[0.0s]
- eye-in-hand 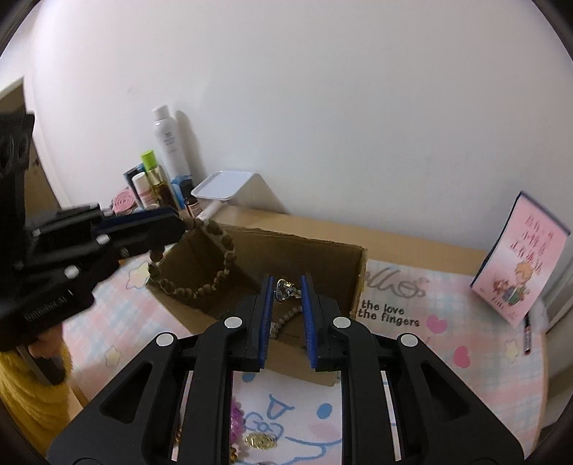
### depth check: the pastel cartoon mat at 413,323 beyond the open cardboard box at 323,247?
yes

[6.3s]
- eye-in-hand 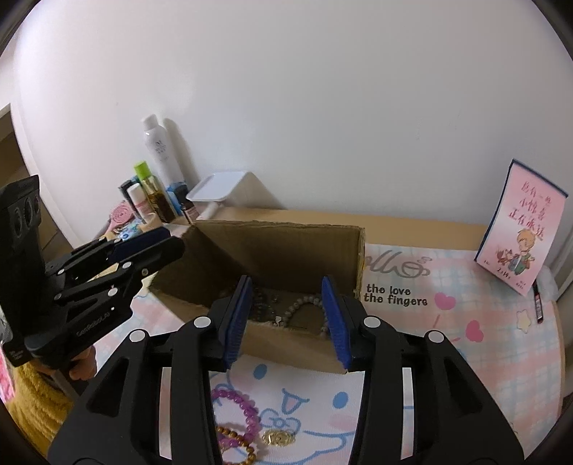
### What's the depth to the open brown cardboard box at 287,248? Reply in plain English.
The camera is separated from the open brown cardboard box at 287,248 by 21.3cm.

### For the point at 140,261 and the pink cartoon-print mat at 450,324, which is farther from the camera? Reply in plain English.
Between the point at 140,261 and the pink cartoon-print mat at 450,324, the object deeper in the scene is the pink cartoon-print mat at 450,324.

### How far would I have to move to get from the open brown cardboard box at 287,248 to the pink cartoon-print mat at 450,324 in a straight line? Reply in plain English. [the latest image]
The real-world distance between the open brown cardboard box at 287,248 and the pink cartoon-print mat at 450,324 is approximately 21.3cm.

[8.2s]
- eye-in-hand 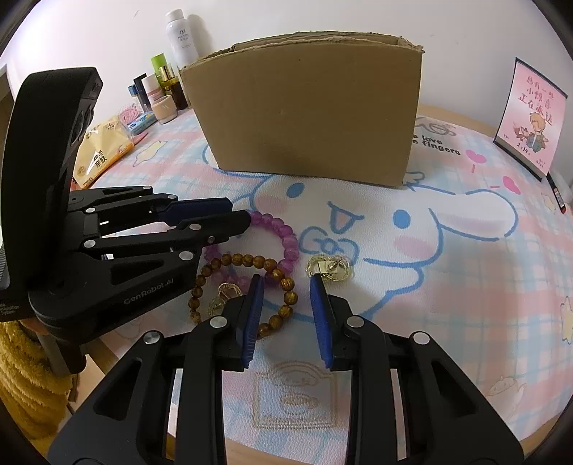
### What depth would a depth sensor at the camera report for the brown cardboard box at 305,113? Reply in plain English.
The camera sees the brown cardboard box at 305,113 at a depth of 13.8cm.

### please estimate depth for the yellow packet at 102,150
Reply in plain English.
The depth at the yellow packet at 102,150 is 26.5cm.

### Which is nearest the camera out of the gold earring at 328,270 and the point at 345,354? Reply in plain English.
When the gold earring at 328,270 and the point at 345,354 are compared by distance to the camera, the closer is the point at 345,354.

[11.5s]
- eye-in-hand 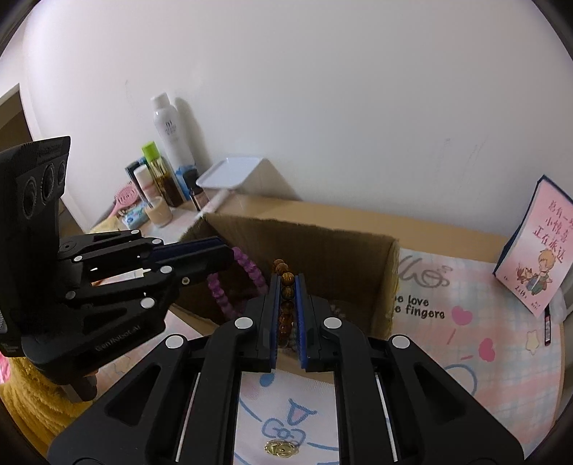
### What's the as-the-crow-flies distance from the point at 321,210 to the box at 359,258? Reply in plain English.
The point at 321,210 and the box at 359,258 sit about 21.1cm from each other.

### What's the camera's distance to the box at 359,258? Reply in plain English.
Along the camera's viewing axis, the box at 359,258 is 17.0cm out.

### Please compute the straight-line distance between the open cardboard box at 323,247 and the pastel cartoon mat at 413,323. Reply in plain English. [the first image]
The pastel cartoon mat at 413,323 lies at a distance from the open cardboard box at 323,247 of about 16.6cm.

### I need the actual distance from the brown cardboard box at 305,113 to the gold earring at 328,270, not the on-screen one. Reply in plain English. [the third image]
The estimated distance from the gold earring at 328,270 to the brown cardboard box at 305,113 is 10.6cm.

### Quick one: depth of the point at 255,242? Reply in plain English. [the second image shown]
Relative to the camera, the point at 255,242 sits at a depth of 22.2cm.

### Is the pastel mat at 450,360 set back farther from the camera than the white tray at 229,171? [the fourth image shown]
no

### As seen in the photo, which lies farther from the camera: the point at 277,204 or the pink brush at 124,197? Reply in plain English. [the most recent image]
Checking the point at 277,204 against the pink brush at 124,197, the farther from the camera turns out to be the pink brush at 124,197.

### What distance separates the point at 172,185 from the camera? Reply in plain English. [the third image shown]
The point at 172,185 has a depth from the camera of 21.7cm.

